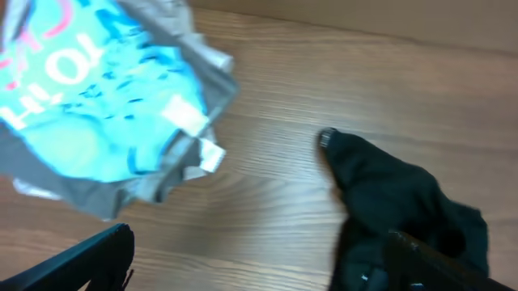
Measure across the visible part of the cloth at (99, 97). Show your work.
Actual span ~ 19.5 cm
Endpoints: (19, 38), (166, 146)
Span in the image = sqrt((166 - 19)**2 + (146 - 38)**2) = 182 px
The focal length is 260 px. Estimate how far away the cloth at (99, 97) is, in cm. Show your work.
Depth = focal length * actual span / span in the image = 260 * 19.5 / 182 = 27.9 cm
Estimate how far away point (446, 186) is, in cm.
39.7
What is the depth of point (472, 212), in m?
0.387
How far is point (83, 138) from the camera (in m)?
0.282
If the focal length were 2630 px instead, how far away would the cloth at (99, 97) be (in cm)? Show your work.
Depth = focal length * actual span / span in the image = 2630 * 19.5 / 182 = 281.8 cm
